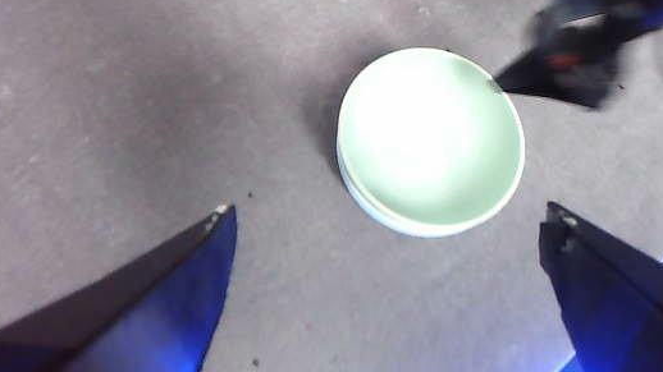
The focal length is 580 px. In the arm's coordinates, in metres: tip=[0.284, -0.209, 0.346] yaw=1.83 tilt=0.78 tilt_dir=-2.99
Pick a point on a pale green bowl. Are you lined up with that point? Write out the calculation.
Pale green bowl: pixel (429, 134)
Where the gripper would land if lowered vertically: (343, 324)
Gap right in the picture ≈ 0.068 m
Gap up in the picture ≈ 0.152 m
Picture right, in the arm's axes = (cos(yaw), sin(yaw)) = (cos(1.83), sin(1.83)) = (-0.256, 0.967)
Picture up, in the arm's axes = (-sin(yaw), cos(yaw)) = (-0.967, -0.256)
Move = gap right × picture right + gap up × picture up = 0.068 × (-0.256, 0.967) + 0.152 × (-0.967, -0.256) = (-0.164, 0.027) m
Goal = tip + move = (0.284, -0.209) + (-0.164, 0.027) = (0.120, -0.182) m
Length of the move = √((-0.164)² + 0.027²) = 0.166 m
Lined up (within 0.02 m)? 0.166 ≥ 0.02, so no
